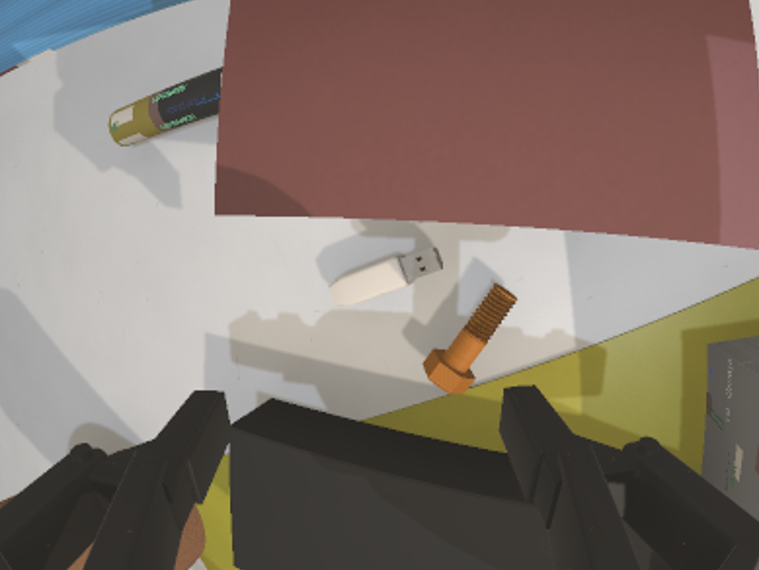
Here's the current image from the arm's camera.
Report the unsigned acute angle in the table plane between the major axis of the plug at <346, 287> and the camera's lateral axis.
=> Roughly 21 degrees
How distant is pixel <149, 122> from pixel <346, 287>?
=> Roughly 11.2cm
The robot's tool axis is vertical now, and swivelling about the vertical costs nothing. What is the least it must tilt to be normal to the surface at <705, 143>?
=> Roughly 0 degrees
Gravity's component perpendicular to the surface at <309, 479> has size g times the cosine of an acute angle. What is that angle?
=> Roughly 0 degrees
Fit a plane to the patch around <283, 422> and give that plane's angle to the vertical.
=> Roughly 0 degrees
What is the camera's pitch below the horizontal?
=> Roughly 71 degrees
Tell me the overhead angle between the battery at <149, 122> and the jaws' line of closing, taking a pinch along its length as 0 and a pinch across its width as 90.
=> Roughly 6 degrees
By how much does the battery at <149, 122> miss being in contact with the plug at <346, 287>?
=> Roughly 8.0cm
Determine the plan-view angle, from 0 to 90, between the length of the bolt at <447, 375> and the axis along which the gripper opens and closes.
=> Roughly 56 degrees
